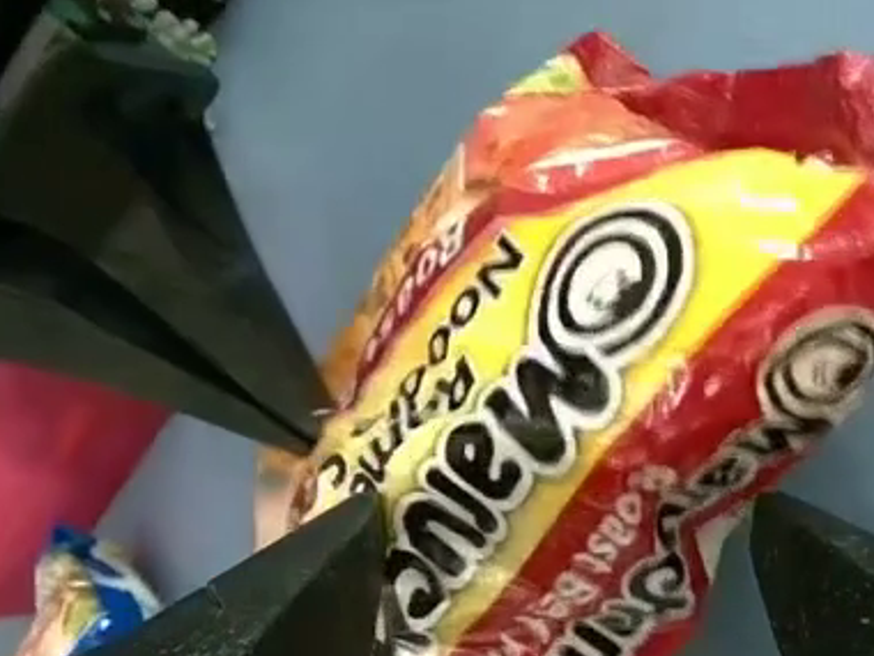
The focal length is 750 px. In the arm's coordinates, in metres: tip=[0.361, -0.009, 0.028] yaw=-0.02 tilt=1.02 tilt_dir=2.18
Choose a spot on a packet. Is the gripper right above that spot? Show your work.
Packet: at (681, 233)
Spot straight below the gripper: (588, 531)
Error right in the image ≈ 0.029 m
Error up in the image ≈ 0.029 m
Image right, in the arm's axes = (cos(yaw), sin(yaw)) = (cos(-0.02), sin(-0.02)) = (1.000, -0.020)
Image up, in the arm's axes = (-sin(yaw), cos(yaw)) = (0.020, 1.000)
Move = error right × image right + error up × image up = 0.029 × (1.000, -0.020) + 0.029 × (0.020, 1.000) = (0.030, 0.028) m
New position = tip + move = (0.361, -0.009) + (0.030, 0.028) = (0.391, 0.019) m
Distance to move = √(0.030² + 0.028²) = 0.041 m
Lined up (within 0.02 m)? 0.041 ≥ 0.02, so no
